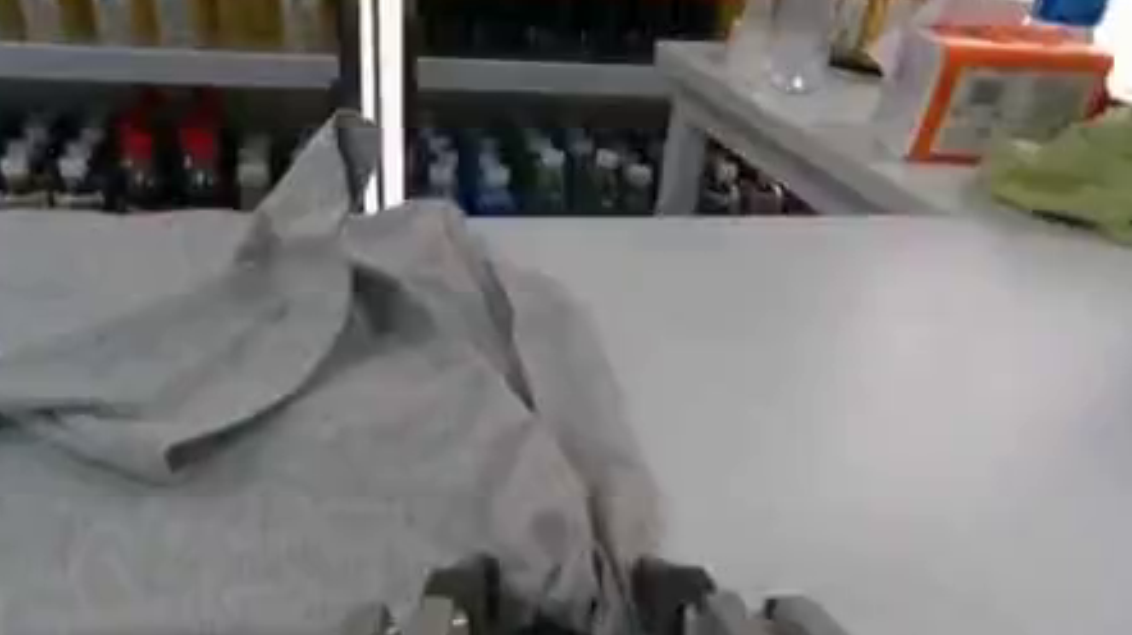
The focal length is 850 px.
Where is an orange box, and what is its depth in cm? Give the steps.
Position in the image: (987, 85)
Opposite edges: (882, 93), (1105, 93)
Apparent size = 1105 - 882 = 223 px
True size: about 16.7 cm
Depth = focal length * true size / apparent size = 850 * 16.7 / 223 = 63.7 cm
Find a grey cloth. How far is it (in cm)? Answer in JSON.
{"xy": [167, 431], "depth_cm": 25.4}
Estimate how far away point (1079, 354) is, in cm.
39.3
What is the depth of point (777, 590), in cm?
24.2
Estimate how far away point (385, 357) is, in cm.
29.9
